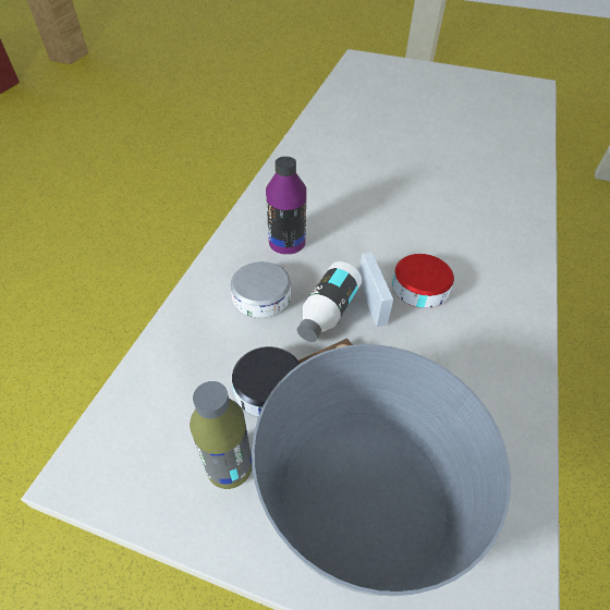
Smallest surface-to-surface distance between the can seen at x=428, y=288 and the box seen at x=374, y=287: 2.9 cm
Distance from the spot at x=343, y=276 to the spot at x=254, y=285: 12.5 cm
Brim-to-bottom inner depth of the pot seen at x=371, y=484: 11.9 cm
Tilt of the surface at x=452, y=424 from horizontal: 79 degrees
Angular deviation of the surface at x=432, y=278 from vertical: 90 degrees
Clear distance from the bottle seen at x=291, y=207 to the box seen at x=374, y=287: 10.9 cm
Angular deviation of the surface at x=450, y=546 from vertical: 12 degrees
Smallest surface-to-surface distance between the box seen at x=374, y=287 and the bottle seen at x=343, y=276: 0.5 cm
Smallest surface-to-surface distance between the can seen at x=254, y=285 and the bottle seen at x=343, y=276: 3.0 cm
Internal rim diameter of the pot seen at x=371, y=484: 21.8 cm
